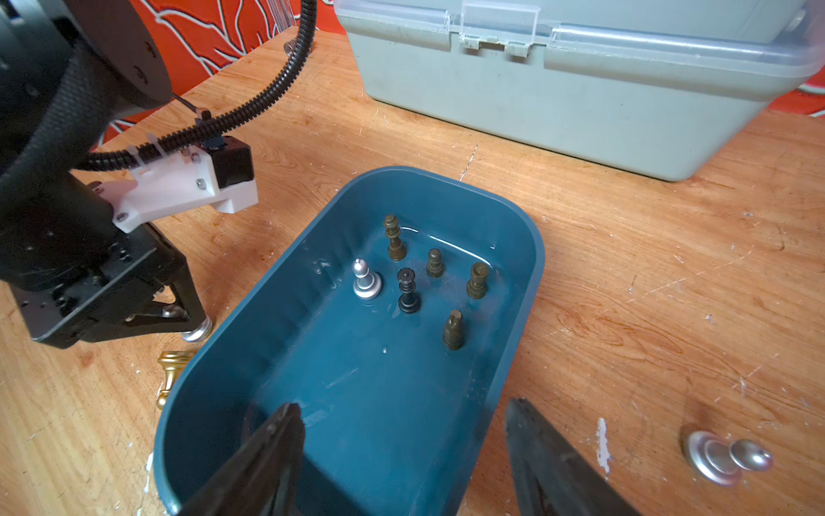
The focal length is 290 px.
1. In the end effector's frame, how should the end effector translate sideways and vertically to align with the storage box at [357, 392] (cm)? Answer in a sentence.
The alignment correction needed for the storage box at [357, 392] in gripper coordinates is 3.6 centimetres to the left and 9.6 centimetres down.
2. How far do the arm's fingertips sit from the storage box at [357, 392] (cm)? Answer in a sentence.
From the fingertips, the distance to the storage box at [357, 392] comes to 13.4 centimetres.
